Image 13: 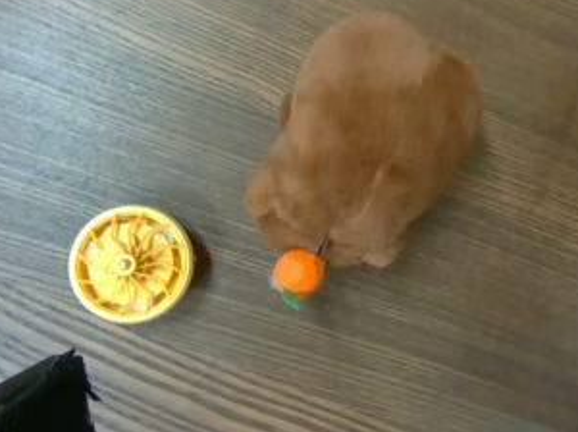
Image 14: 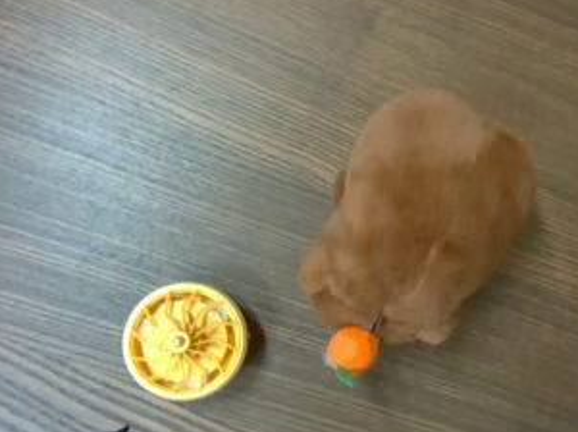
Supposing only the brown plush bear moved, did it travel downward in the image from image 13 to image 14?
yes
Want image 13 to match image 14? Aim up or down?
up
